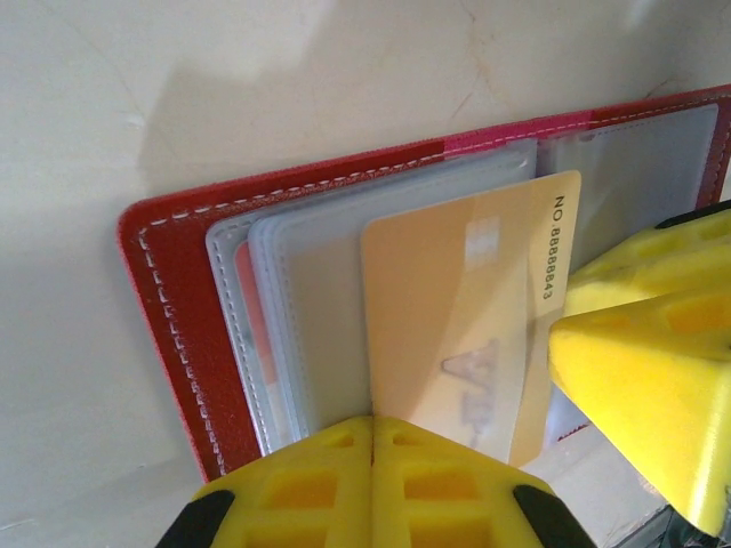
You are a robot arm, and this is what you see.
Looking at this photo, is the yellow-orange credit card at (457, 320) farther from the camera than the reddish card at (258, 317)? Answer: yes
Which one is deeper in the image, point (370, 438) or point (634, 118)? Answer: point (634, 118)
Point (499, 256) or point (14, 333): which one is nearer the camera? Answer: point (14, 333)
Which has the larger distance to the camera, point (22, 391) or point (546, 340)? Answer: point (546, 340)
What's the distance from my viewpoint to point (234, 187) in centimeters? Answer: 7.0 cm
